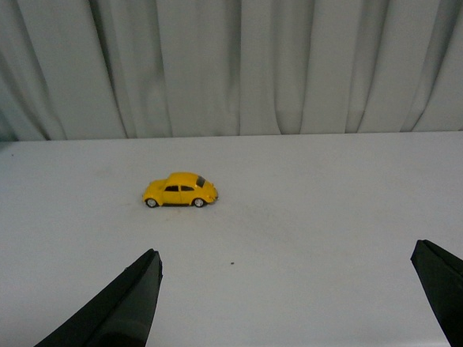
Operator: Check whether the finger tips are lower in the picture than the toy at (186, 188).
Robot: Yes.
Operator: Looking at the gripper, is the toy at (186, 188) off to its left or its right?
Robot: Left.
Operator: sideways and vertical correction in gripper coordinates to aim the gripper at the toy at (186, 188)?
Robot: 10.7 cm to the left, 18.9 cm down.
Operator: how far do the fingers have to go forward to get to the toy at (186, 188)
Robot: 34.8 cm.
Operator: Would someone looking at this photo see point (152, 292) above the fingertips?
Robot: No.
